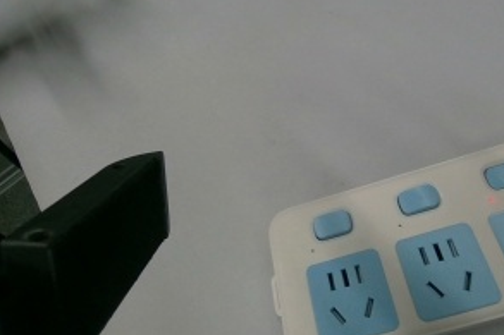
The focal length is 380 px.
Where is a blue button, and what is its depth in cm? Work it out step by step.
Position in the image: (418, 200)
Edge pixels: (399, 206), (438, 193)
Size in the image = √((438 - 399)² + (206 - 193)²) = 41 px
Real size ≈ 1.9 cm
Depth = focal length · real size / size in the image = 380 · 1.9 / 41 = 17.6 cm
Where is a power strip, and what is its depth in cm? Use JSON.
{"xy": [405, 260], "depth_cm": 16.2}
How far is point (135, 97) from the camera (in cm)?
30.7
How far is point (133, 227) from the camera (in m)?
0.078
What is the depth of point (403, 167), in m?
0.215
